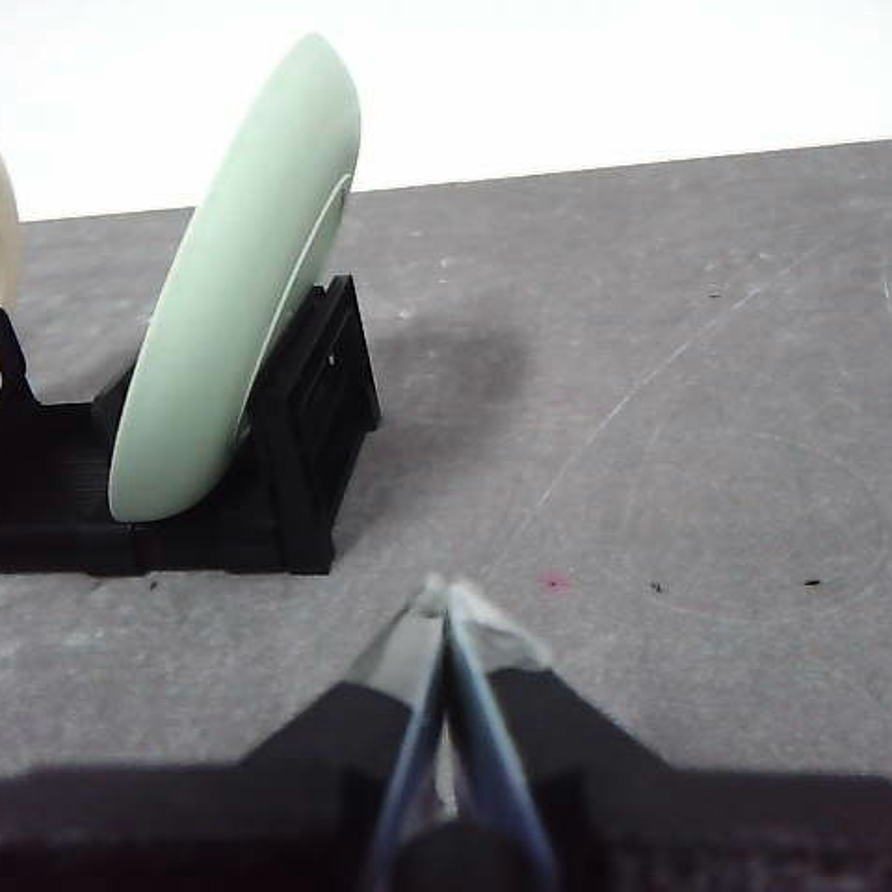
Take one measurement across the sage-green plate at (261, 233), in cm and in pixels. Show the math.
True size ≈ 17.9 cm
Edges: (123, 522), (342, 66)
Apparent size = √((342 − 123)² + (522 − 66)²) = 506 px
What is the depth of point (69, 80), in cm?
74.6
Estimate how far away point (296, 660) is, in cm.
29.5
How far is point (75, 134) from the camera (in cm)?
77.2
